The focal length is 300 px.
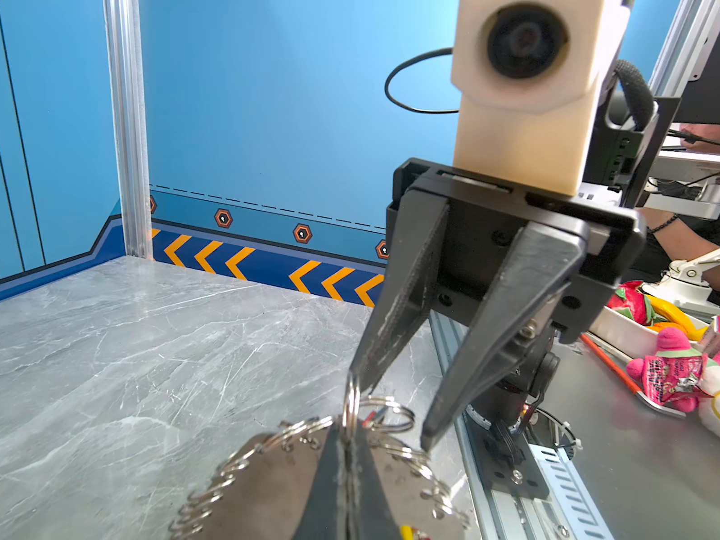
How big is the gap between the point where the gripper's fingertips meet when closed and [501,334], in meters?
0.06

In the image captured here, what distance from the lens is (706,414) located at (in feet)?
1.58

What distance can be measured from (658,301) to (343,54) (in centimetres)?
86.9

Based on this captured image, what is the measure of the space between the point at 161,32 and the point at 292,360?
2.229 ft

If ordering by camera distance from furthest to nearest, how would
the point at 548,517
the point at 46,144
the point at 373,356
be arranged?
the point at 46,144 → the point at 548,517 → the point at 373,356

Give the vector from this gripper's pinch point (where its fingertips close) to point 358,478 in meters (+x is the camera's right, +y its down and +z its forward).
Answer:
(0.005, -0.005, -0.025)

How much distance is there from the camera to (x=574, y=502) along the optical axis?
0.34 m

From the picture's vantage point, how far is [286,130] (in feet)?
2.09

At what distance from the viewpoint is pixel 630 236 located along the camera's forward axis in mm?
116

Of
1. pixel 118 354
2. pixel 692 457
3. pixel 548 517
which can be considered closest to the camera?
pixel 548 517

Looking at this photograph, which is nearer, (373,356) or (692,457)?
(373,356)

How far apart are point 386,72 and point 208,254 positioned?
1.840 ft

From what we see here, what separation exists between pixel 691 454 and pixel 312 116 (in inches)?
31.08

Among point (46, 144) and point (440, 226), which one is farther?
point (46, 144)

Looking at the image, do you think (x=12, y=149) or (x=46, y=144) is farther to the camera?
(x=46, y=144)

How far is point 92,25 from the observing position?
1.796 ft

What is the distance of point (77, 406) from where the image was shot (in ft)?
1.05

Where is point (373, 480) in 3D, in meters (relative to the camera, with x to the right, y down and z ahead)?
(0.003, 0.045, 0.070)

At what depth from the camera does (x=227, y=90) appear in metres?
0.62

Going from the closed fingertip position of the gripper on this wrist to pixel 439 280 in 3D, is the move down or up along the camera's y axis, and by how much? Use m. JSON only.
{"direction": "up", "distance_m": 0.044}

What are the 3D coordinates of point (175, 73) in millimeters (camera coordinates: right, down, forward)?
(-395, -393, 622)

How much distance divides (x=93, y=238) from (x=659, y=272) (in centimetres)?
168.1

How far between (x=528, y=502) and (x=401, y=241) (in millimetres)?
347

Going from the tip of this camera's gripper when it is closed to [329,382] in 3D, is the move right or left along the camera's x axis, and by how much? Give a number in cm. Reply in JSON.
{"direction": "left", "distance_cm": 3.9}

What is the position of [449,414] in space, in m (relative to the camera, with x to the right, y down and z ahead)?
(0.027, 0.042, 0.096)

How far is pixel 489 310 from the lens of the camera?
4.12 inches

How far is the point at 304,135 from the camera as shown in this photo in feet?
2.09
